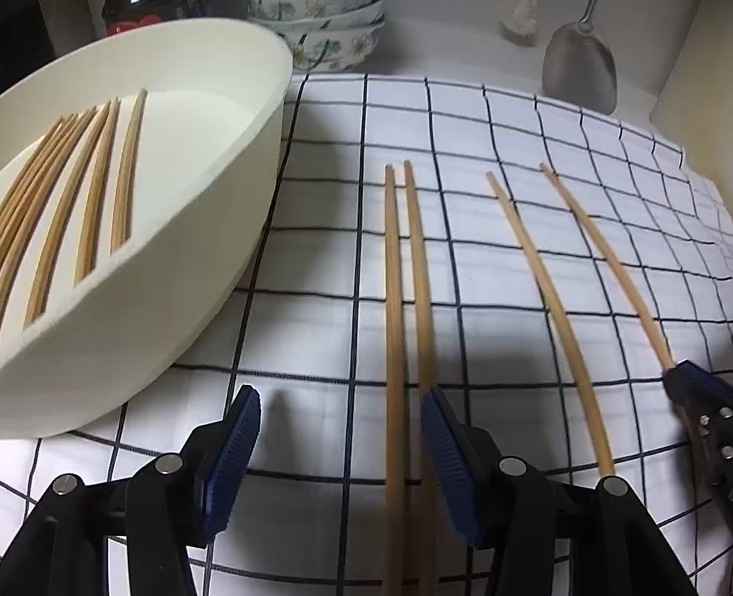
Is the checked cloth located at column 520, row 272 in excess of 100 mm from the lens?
Yep.
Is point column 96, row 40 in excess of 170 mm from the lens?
Yep.
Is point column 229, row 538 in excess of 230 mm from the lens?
Nope.
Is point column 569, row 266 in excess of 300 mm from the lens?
Nope.
